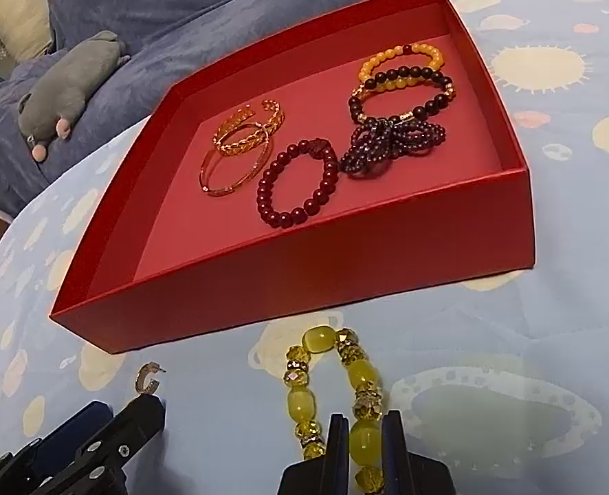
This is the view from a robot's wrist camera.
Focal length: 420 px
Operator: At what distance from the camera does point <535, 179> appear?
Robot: 172 mm.
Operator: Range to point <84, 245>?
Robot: 246 mm.
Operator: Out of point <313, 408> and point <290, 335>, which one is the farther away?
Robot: Point <290, 335>.
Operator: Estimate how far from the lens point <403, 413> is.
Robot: 137 mm.
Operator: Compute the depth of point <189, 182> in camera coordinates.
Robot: 320 mm.
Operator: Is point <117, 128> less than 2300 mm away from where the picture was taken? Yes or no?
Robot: Yes.
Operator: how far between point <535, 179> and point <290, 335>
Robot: 131 mm.
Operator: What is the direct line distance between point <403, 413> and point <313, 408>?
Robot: 35 mm.
